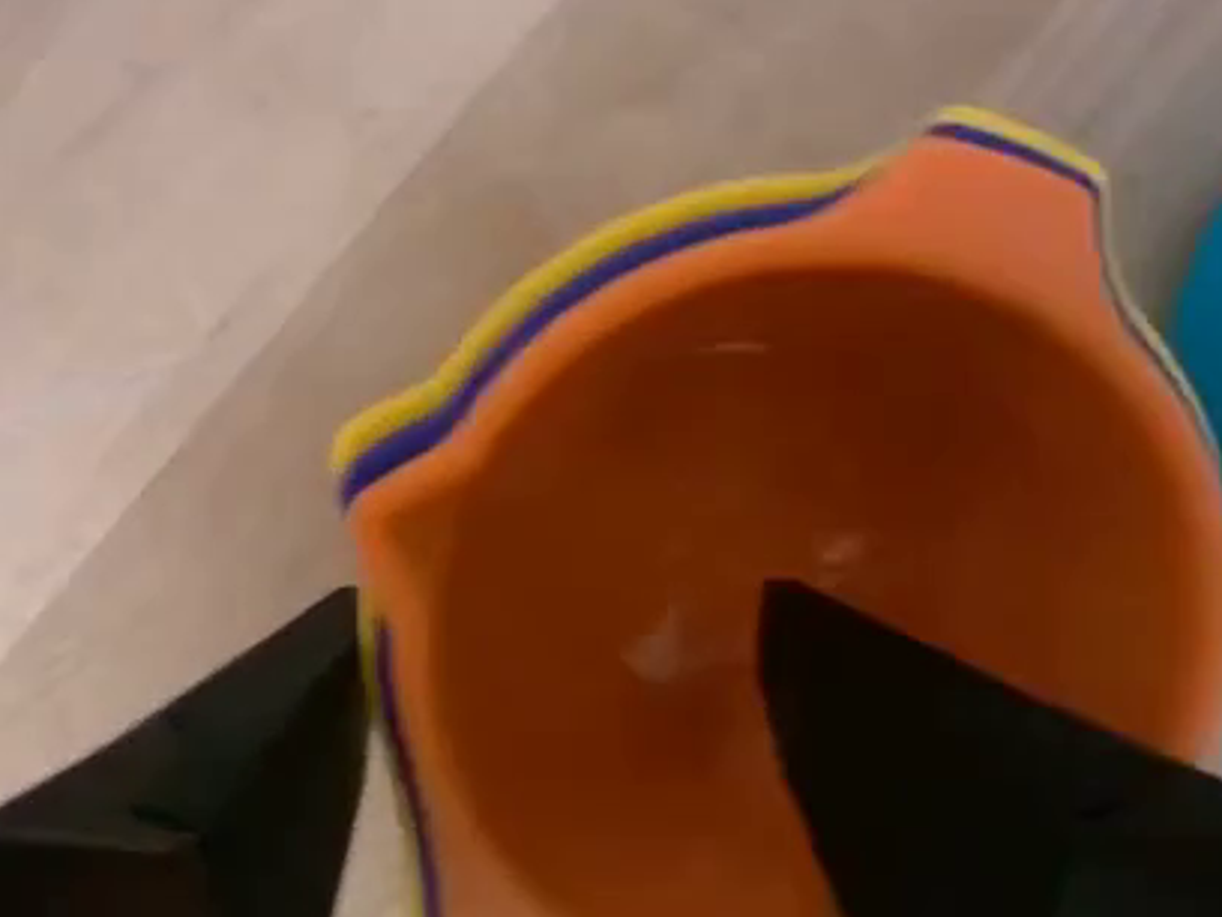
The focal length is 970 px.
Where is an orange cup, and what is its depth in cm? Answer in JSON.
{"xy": [852, 400], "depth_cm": 11.4}
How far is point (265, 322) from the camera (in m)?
0.13
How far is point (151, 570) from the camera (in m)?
0.14
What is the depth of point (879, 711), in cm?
8.1
